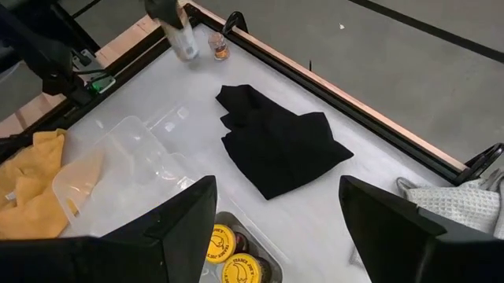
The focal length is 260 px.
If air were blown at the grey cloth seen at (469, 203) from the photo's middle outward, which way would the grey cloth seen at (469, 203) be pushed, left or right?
right
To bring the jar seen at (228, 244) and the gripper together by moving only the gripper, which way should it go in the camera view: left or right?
left
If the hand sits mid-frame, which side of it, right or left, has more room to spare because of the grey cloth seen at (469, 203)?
left
